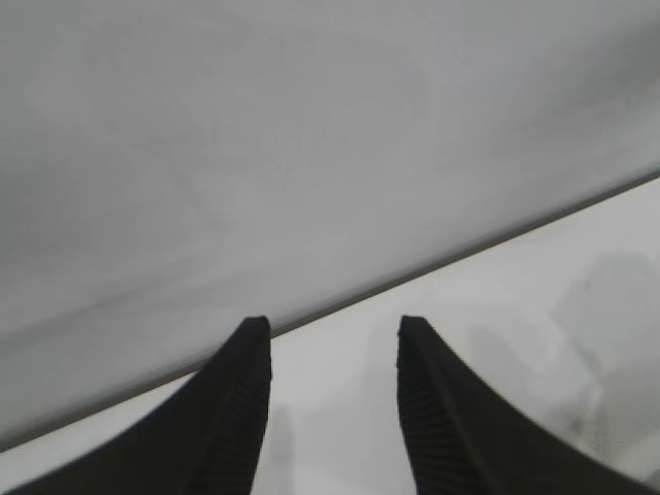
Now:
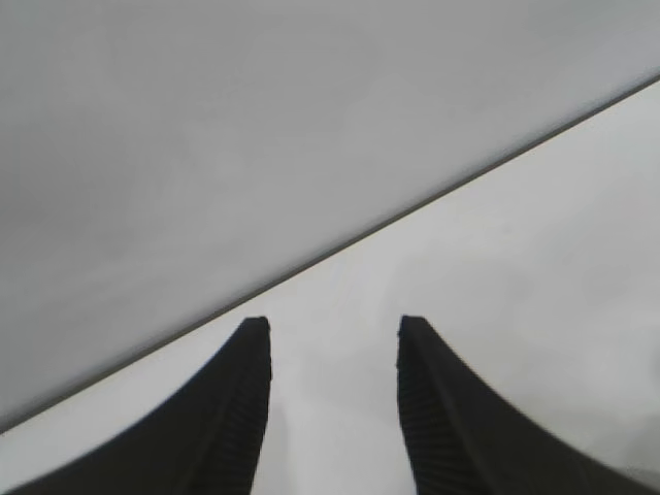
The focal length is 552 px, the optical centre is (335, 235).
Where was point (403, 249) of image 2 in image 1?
[469, 288]
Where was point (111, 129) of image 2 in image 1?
[184, 102]
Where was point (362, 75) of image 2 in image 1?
[459, 82]
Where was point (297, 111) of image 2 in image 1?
[383, 113]
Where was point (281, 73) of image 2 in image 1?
[375, 64]
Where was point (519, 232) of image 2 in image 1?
[601, 284]
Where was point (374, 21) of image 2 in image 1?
[486, 17]
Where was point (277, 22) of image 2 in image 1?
[385, 0]
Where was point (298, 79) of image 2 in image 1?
[392, 75]
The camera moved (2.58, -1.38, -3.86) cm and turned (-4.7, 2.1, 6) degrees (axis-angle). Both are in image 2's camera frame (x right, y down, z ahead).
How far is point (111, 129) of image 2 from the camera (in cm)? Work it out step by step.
Match in image 1: (184, 102)
Lens distortion: small
With the camera's turn undone = (184, 102) rotated by (4.7, -2.1, -6) degrees = (142, 70)
Shift in y = 70 − 129 = -59 px
Pixels from centre = 70 − 235 = -165 px
Depth = (focal length × move down − pixels from centre × move ahead) ÷ shift = (552 × (-1.38) − (-165) × (-3.86)) ÷ (-59) = (-761.76 − 636.9) ÷ (-59) = -1398.66 ÷ (-59) = 23.7 cm
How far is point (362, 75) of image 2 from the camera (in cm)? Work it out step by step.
Match in image 1: (459, 82)
Lens distortion: small
With the camera's turn undone = (459, 82) rotated by (4.7, -2.1, -6) degrees = (422, 22)
Shift in x = 422 − 362 = 60 px
Pixels from centre = 422 − 335 = 87 px
Depth = (focal length × move right − pixels from centre × move ahead) ÷ shift = (552 × 2.58 − 87 × (-3.86)) ÷ 60 = (1424.16 − (-335.82)) ÷ 60 = 1759.98 ÷ 60 = 29.3 cm
